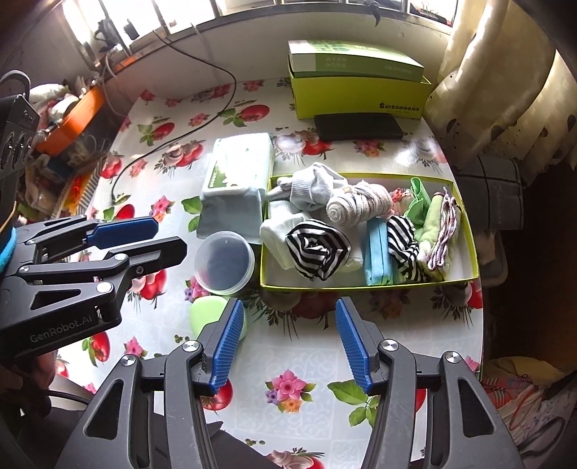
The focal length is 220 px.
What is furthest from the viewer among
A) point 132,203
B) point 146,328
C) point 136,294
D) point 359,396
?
point 132,203

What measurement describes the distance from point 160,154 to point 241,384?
480 millimetres

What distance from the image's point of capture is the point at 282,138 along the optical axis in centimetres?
37.3

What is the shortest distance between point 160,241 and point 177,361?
76 millimetres

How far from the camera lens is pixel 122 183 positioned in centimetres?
39.9

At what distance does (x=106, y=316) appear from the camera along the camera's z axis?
0.067m

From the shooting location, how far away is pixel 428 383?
0.061m

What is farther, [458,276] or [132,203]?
[132,203]

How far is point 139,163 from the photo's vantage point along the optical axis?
414 mm

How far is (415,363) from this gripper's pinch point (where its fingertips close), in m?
0.080

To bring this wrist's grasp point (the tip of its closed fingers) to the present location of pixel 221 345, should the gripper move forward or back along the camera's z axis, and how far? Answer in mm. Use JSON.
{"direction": "back", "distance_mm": 47}

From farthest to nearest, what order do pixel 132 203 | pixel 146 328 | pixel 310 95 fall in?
1. pixel 132 203
2. pixel 310 95
3. pixel 146 328

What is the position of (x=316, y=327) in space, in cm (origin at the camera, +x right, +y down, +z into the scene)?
(3.3, 9.9, 25.1)

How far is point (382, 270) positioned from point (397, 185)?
14.1cm

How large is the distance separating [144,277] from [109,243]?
217mm

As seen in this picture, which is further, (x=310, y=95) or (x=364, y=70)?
(x=310, y=95)

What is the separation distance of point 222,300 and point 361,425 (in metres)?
0.230

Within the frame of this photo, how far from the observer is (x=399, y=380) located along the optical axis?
0.058 m

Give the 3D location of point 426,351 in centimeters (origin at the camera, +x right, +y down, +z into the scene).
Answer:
(17.5, 13.5, 21.8)

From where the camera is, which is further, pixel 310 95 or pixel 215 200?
pixel 310 95

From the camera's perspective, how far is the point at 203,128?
42.2 cm

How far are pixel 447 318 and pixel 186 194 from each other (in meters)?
0.450

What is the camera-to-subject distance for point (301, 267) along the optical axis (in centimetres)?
23.3

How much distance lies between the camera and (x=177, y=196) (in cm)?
35.4

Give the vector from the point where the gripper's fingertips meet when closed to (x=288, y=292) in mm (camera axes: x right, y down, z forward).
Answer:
(-1, 23, 142)

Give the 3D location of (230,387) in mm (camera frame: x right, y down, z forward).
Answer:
(-73, 181, 234)

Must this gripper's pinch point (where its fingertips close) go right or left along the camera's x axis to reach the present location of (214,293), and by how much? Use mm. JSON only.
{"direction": "left", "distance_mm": 80}
